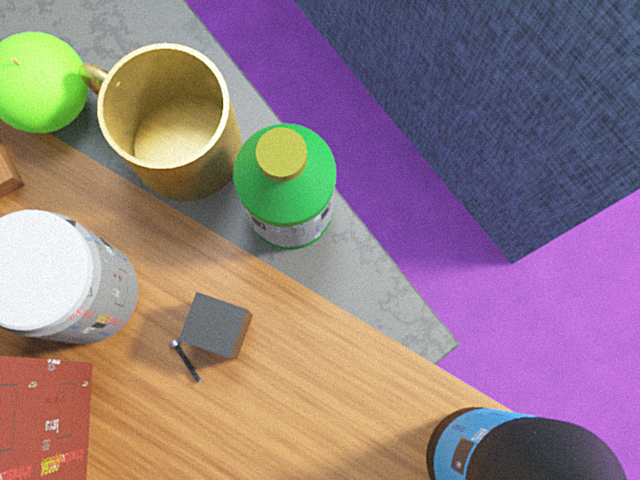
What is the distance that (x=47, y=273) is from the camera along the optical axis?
1.500ft

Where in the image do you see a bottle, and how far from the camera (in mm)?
[286,185], 465 mm

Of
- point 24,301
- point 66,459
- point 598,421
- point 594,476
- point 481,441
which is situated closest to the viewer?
point 594,476

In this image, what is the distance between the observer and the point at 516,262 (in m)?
1.45

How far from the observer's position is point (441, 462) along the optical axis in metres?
0.49

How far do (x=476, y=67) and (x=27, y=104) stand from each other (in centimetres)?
65.6

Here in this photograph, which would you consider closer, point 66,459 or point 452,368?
point 66,459

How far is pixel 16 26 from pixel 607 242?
3.842ft

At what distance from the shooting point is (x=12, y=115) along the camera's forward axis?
554mm

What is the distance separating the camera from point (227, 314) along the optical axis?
52.9cm

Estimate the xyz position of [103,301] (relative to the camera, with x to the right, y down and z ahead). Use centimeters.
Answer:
(-14.1, 4.0, 49.4)

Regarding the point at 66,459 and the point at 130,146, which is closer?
the point at 66,459

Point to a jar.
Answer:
(62, 280)

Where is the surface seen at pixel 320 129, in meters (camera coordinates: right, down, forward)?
(0.001, -0.218, 1.497)

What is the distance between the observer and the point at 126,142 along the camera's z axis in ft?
1.88

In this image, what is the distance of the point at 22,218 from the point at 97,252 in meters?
0.05

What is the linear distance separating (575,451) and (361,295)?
0.25 m

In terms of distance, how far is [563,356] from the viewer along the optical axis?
141.8cm

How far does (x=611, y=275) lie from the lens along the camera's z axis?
1.45 meters
